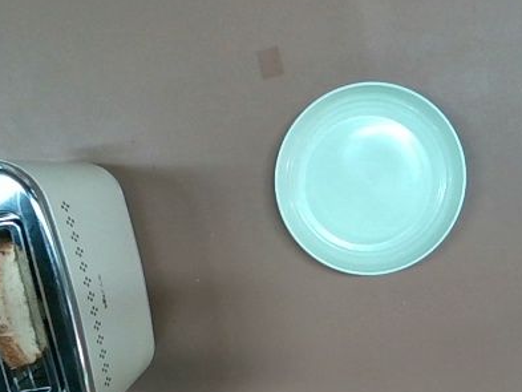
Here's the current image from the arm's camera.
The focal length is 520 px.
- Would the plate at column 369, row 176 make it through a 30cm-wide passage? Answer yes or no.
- yes
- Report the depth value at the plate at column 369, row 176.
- Its depth is about 55.3cm.
